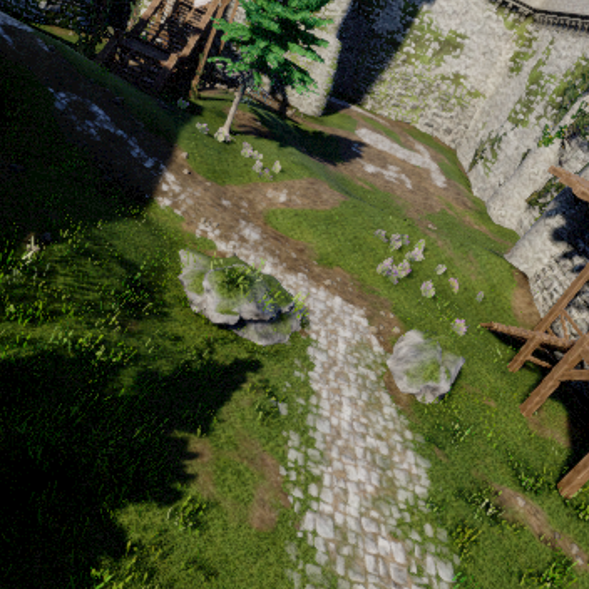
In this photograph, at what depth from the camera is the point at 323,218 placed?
23.4 meters

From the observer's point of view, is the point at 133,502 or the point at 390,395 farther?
the point at 390,395

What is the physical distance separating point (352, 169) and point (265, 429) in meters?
23.3

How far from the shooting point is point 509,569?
1298 centimetres

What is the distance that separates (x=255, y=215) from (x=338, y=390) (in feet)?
30.1

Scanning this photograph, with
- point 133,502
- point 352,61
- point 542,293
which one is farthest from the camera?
point 352,61

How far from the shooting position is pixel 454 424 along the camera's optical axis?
648 inches

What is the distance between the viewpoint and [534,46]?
140 feet

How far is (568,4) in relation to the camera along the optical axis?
127ft

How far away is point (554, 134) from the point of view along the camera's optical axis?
33.8m

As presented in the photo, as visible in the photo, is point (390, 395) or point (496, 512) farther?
point (390, 395)

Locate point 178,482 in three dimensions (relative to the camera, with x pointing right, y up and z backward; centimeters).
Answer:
(-227, -358, -1074)

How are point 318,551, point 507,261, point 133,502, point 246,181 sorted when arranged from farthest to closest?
point 507,261
point 246,181
point 318,551
point 133,502

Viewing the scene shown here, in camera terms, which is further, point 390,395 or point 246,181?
point 246,181

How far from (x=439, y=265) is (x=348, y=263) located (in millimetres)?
4695

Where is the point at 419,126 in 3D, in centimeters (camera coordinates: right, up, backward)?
(1142, 1560, -4843)

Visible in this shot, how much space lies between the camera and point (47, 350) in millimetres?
10640

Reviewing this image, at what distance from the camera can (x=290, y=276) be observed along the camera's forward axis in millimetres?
19270

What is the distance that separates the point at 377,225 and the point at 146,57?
14487 mm

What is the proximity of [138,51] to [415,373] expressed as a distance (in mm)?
20813

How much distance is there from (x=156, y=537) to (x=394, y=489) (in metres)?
5.89

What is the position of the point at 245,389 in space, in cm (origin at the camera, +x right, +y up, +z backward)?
(-126, -229, -1368)

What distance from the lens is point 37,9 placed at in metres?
30.9
